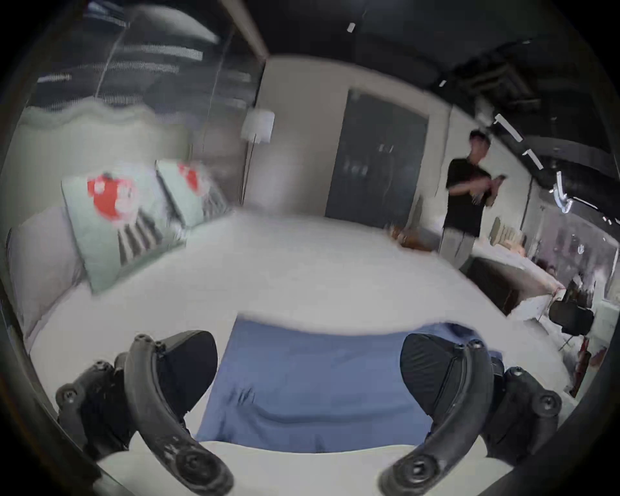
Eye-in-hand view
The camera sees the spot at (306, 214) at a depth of 288.6cm.
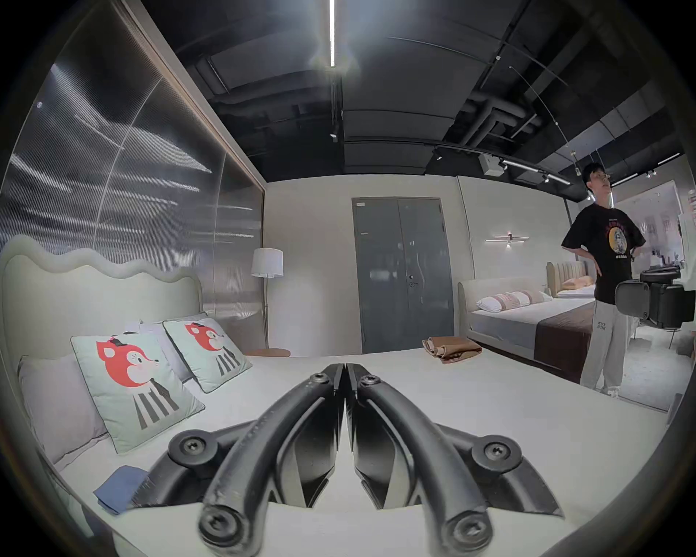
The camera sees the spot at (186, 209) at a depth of 127.3cm.
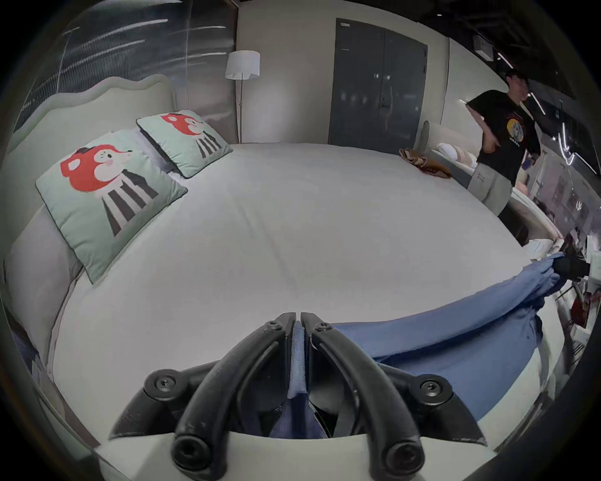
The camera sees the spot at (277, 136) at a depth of 234.5cm.
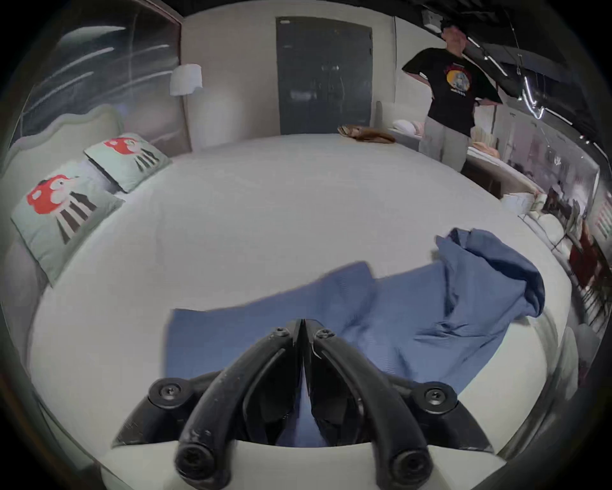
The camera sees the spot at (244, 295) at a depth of 17.7cm.
